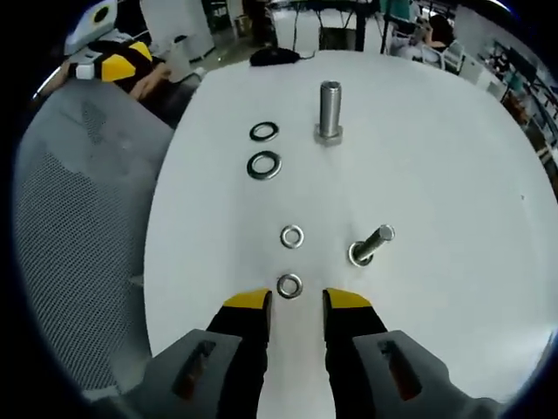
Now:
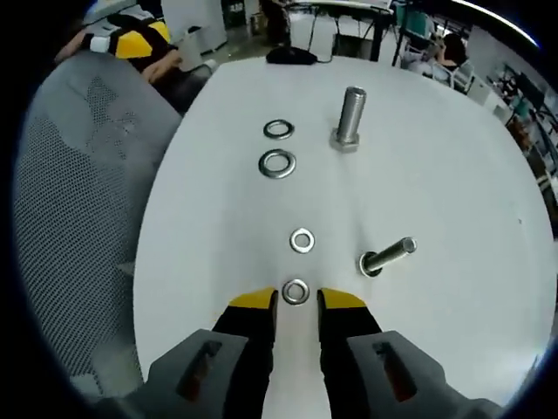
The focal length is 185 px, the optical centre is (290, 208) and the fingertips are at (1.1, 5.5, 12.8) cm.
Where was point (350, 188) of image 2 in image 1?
[336, 182]
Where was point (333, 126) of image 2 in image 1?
[315, 121]
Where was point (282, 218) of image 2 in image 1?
[273, 217]
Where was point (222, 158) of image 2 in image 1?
[214, 165]
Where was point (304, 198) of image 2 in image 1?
[292, 196]
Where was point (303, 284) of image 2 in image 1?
[296, 278]
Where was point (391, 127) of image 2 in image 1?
[376, 115]
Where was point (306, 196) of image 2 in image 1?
[294, 194]
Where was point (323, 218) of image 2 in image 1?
[311, 213]
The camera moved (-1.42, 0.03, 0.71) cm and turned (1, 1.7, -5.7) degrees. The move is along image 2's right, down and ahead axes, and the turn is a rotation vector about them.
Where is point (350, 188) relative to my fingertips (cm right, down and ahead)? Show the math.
In image 1: (336, 182)
Lens distortion: small
With the camera's turn undone = (336, 182) rotated by (-1, -1.7, 5.7) degrees = (332, 190)
Parallax in x = 332 - 350 = -18 px
Pixels from centre = 332 - 290 = 42 px
Depth = (focal length · move right - pixels from centre · move ahead) / parallax = (185 · (-1.42) - 42 · 0.71) / (-18) = (-262.7 - 29.82) / (-18) = -292.52 / (-18) = 16.3 cm
Right of the camera ≈ 5.5 cm
Down from the camera ≈ -1.8 cm
From the fingertips = (right, down, depth) - fingertips = (5.5, -1.8, 16.3) - (1.1, 5.5, 12.8) = (4.4, -7.3, 3.5) cm
Would closing now pinch that exact spot? no
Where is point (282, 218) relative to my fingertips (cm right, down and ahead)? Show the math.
In image 1: (273, 217)
Lens distortion: small
With the camera's turn undone = (273, 217) rotated by (-1, -1.7, 5.7) degrees = (266, 218)
Parallax in x = 266 - 282 = -16 px
Pixels from centre = 266 - 290 = -24 px
Depth = (focal length · move right - pixels from centre · move ahead) / parallax = (185 · (-1.42) - (-24) · 0.71) / (-16) = (-262.7 - (-17.04)) / (-16) = -245.66 / (-16) = 15.4 cm
Right of the camera = (x - centre x) · depth / focal length = (282 - 290) · 15.4 / 185 = -0.7 cm
Down from the camera = (y - centre y) · depth / focal length = (218 - 208) · 15.4 / 185 = 0.8 cm
From the fingertips = (right, down, depth) - fingertips = (-0.7, 0.8, 15.4) - (1.1, 5.5, 12.8) = (-1.8, -4.7, 2.6) cm
Would closing now pinch that exact spot? no
